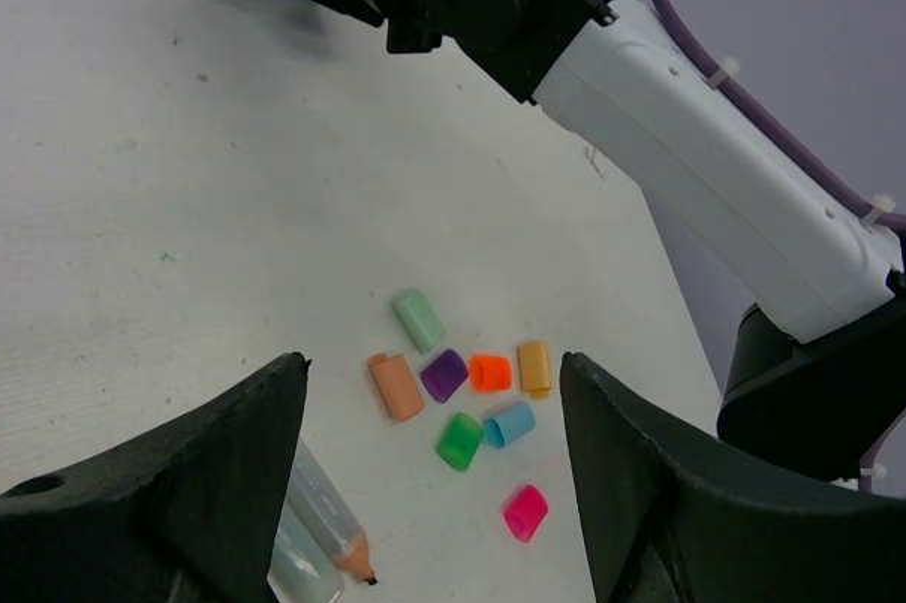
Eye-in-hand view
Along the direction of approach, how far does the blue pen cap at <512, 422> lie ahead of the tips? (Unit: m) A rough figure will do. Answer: 0.12 m.
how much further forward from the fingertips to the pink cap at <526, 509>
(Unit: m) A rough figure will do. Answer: 0.07 m.
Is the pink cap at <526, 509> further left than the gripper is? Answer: No.
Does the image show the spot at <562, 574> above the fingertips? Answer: No.
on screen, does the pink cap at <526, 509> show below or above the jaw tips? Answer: Below.
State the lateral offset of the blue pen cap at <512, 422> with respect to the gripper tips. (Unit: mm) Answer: Right: 38 mm.
